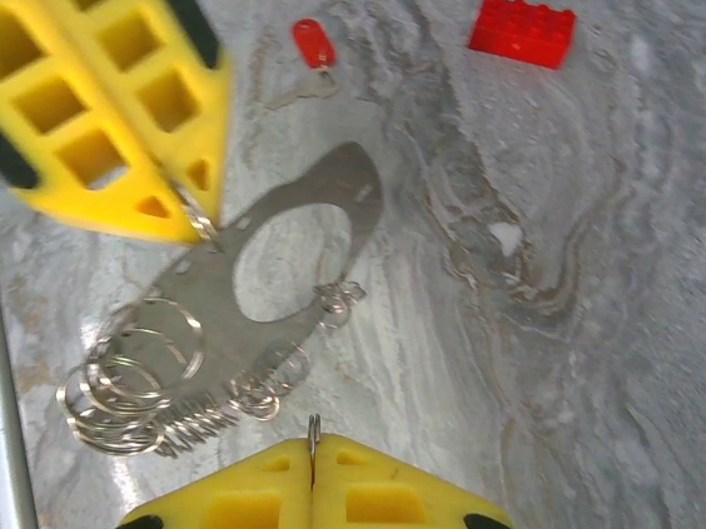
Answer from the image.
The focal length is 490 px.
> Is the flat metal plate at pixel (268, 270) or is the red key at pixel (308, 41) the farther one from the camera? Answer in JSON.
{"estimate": "red key"}
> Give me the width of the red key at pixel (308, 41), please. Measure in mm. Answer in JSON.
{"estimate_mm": 21}
